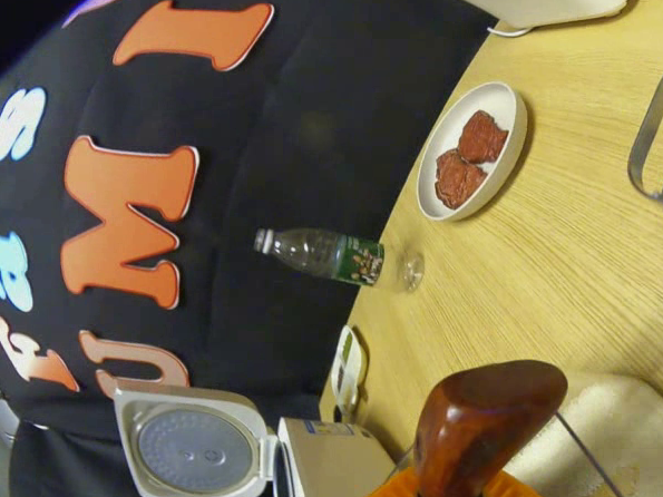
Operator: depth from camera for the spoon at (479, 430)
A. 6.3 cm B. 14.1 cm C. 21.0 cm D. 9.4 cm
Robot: A
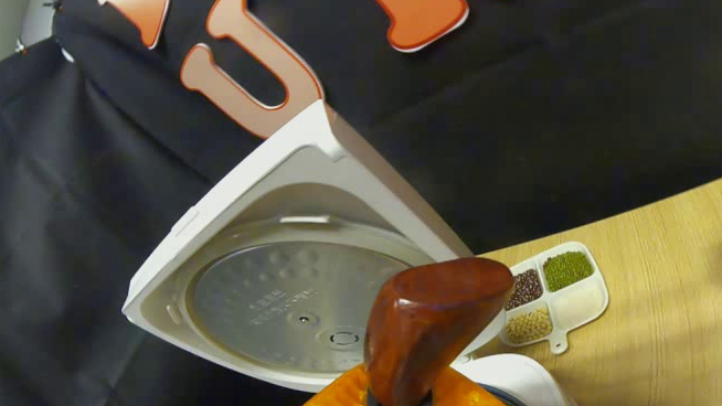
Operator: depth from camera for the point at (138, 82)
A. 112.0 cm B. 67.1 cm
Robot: B
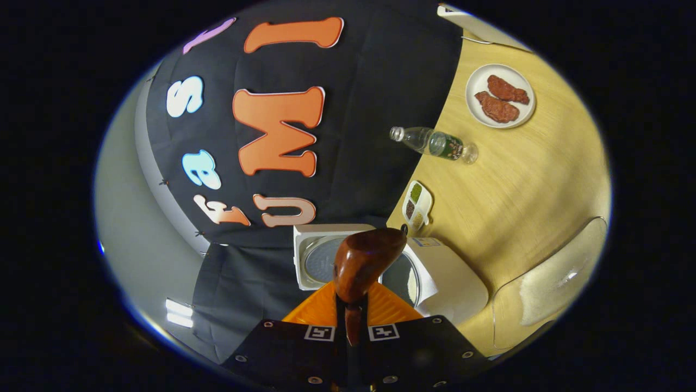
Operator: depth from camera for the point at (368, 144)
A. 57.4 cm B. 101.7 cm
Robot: A
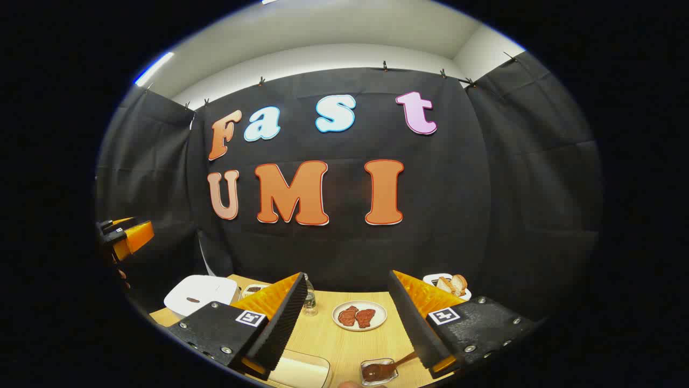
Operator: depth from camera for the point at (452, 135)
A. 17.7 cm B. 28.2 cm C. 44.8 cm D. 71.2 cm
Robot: D
